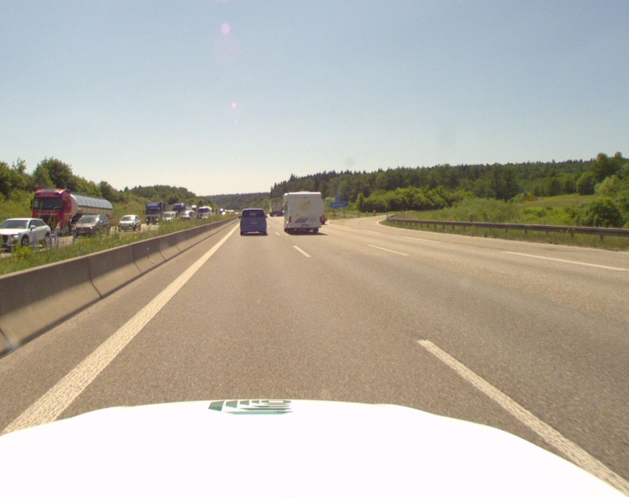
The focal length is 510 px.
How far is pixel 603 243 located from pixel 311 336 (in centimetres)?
2006

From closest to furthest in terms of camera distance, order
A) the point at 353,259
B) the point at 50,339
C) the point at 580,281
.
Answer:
the point at 50,339
the point at 580,281
the point at 353,259

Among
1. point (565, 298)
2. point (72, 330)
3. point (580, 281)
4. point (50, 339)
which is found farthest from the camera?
point (580, 281)

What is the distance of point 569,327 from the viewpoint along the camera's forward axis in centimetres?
711

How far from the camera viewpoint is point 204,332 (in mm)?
6485

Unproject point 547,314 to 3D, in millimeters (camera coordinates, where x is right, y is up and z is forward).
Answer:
(3261, -900, 7929)

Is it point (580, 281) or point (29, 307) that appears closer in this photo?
point (29, 307)

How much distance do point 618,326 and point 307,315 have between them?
401 cm

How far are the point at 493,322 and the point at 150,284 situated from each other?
688 cm

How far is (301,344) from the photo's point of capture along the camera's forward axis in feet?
19.5

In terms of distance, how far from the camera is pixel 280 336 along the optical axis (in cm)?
644

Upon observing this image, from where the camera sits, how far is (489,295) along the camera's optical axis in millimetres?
9612

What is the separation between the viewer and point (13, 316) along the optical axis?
226 inches

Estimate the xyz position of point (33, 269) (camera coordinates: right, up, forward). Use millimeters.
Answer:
(-3877, -296, 6495)

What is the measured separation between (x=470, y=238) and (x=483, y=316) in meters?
22.3

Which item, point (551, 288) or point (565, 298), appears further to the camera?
point (551, 288)

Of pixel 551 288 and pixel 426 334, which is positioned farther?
pixel 551 288

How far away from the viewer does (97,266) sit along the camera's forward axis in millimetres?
9329

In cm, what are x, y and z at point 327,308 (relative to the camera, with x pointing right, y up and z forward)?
(14, -92, 821)

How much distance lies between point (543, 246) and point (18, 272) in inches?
841

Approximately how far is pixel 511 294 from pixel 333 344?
5004mm

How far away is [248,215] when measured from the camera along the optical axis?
111 feet

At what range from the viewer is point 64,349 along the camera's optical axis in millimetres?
5503
